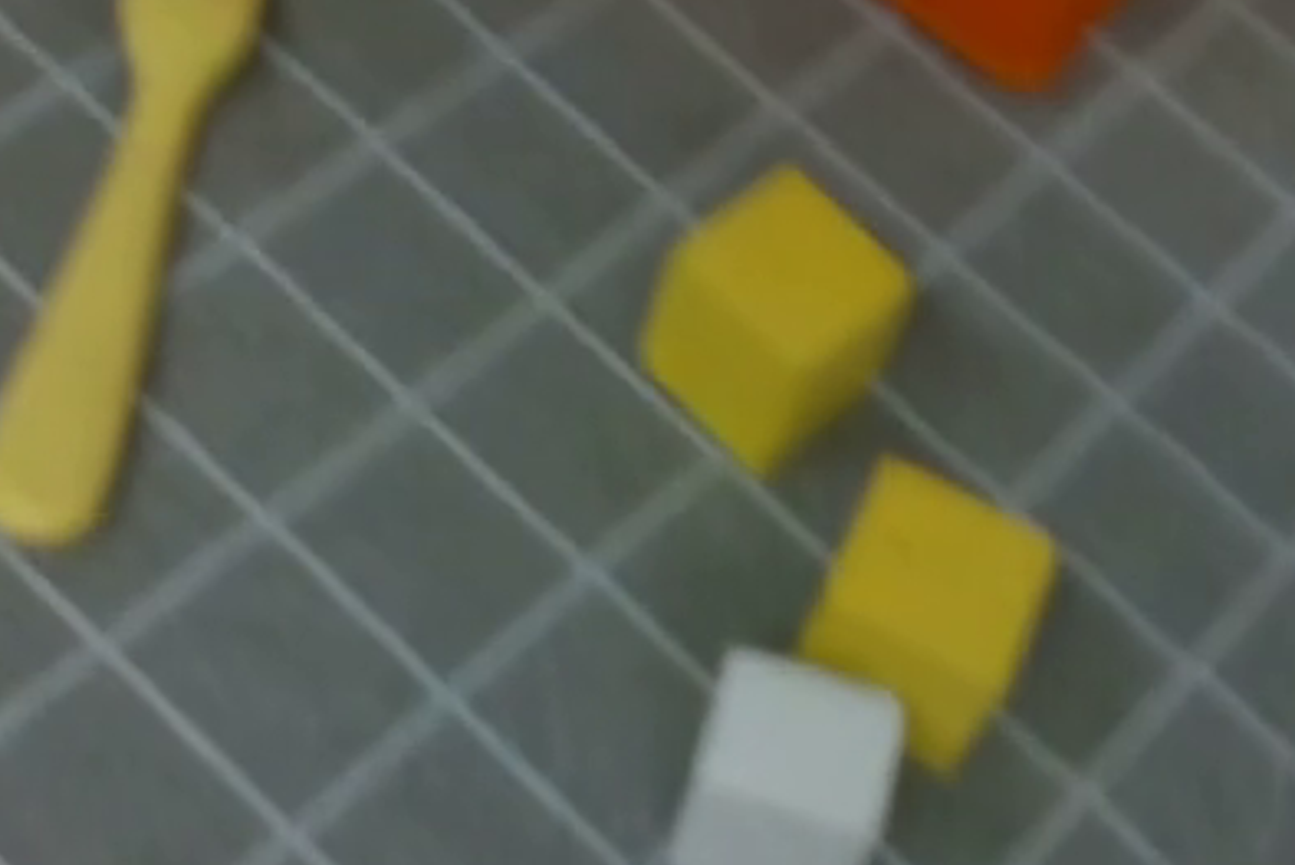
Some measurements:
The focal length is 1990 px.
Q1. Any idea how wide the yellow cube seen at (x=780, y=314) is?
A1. about 5.0 centimetres

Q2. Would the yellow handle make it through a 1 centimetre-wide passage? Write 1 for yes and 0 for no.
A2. 0

